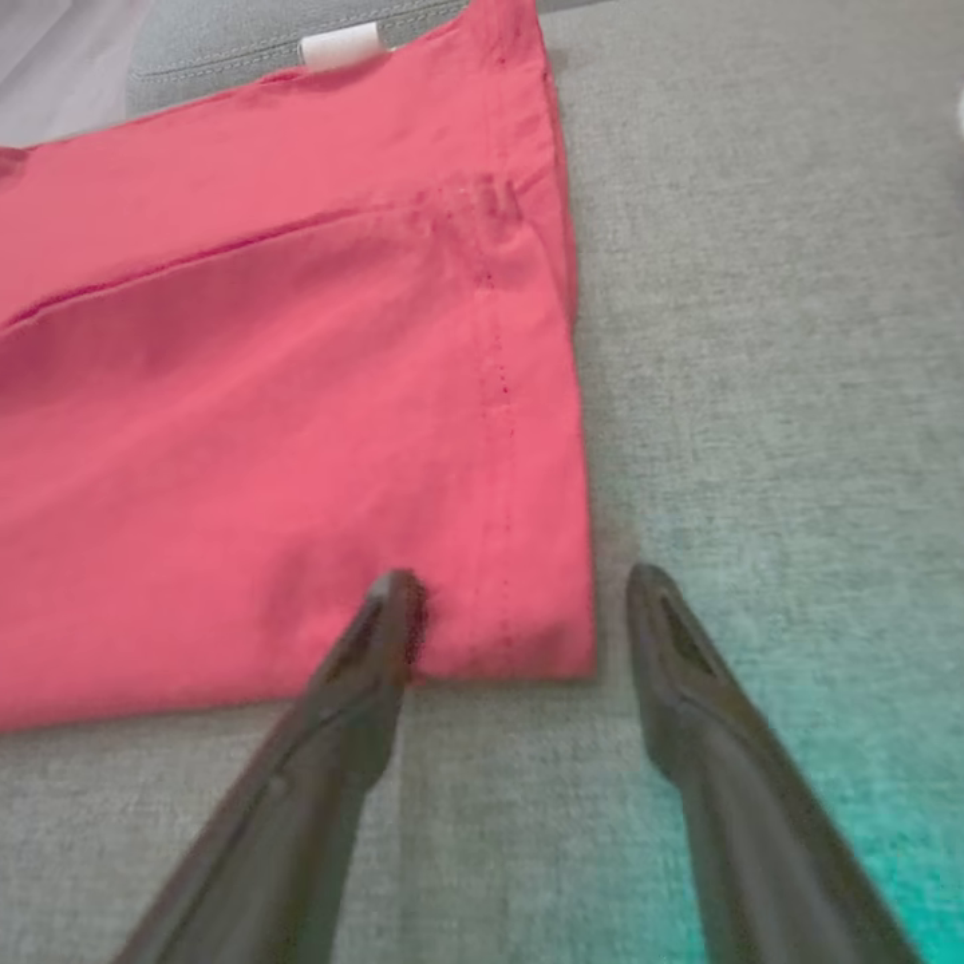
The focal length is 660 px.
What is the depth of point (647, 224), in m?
0.145
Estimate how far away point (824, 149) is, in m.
0.150
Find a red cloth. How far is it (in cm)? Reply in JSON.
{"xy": [174, 396], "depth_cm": 14.0}
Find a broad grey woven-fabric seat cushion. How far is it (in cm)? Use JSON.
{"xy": [210, 44], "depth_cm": 39.3}
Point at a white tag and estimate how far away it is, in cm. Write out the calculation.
Location: (335, 48)
Endpoints: (303, 56), (379, 39)
Apparent span = √((379 - 303)² + (56 - 39)²) = 78 px
Real span ≈ 2.6 cm
Depth = focal length · real span / apparent span = 660 · 2.6 / 78 = 22.0 cm
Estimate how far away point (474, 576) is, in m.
0.103
